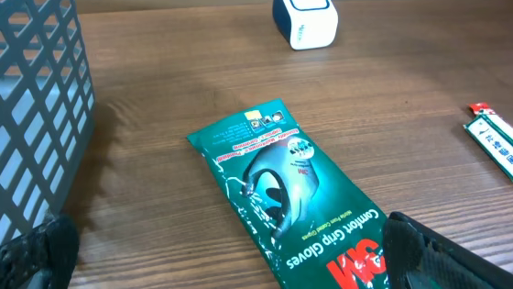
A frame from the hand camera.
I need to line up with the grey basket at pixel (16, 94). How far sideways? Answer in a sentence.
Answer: The left-right offset of the grey basket at pixel (16, 94) with respect to the end effector is 6 inches left.
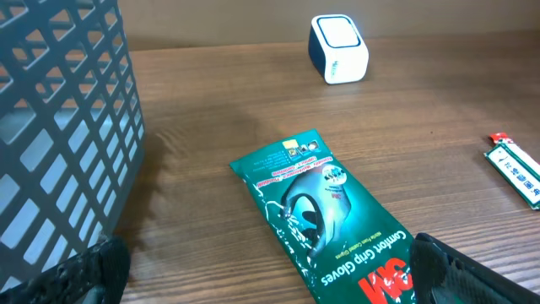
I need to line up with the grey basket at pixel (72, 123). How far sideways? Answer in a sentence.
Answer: The left-right offset of the grey basket at pixel (72, 123) with respect to the end effector is 6 inches left.
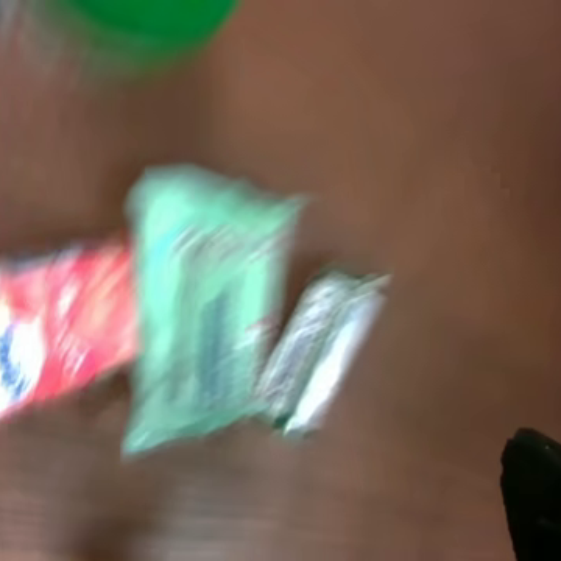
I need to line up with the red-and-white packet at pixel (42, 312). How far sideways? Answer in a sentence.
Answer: The left-right offset of the red-and-white packet at pixel (42, 312) with respect to the end effector is 3 inches left.
